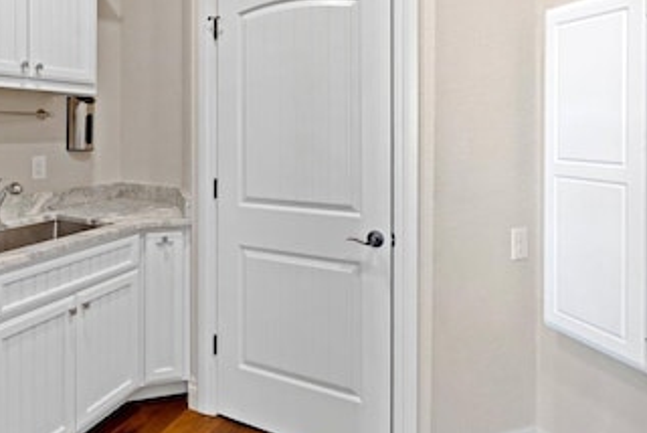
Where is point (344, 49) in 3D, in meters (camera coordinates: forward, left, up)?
(2.13, -0.08, 0.66)

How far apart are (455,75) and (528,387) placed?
4.05ft

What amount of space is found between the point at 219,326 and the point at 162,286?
0.33 metres

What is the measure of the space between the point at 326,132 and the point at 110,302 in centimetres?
115

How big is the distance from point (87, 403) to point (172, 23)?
1913mm

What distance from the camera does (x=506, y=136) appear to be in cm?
217

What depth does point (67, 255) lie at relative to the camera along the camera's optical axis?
207 cm

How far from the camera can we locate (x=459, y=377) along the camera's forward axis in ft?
7.28

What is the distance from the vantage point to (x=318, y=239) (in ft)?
7.53

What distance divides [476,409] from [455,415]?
0.09 metres

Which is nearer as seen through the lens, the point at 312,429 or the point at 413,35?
the point at 413,35

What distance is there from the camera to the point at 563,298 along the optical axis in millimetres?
2155

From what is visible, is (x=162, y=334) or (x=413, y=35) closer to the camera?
(x=413, y=35)

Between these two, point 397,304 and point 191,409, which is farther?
point 191,409

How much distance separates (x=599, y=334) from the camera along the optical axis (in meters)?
2.02

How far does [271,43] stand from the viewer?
7.39 feet

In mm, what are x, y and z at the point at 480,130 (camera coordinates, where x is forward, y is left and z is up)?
(2124, -569, 331)

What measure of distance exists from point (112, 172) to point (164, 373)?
117 cm

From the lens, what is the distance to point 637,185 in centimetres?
184

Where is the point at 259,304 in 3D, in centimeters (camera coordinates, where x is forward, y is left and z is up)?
(247, 29, -36)

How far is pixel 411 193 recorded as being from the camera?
209 cm
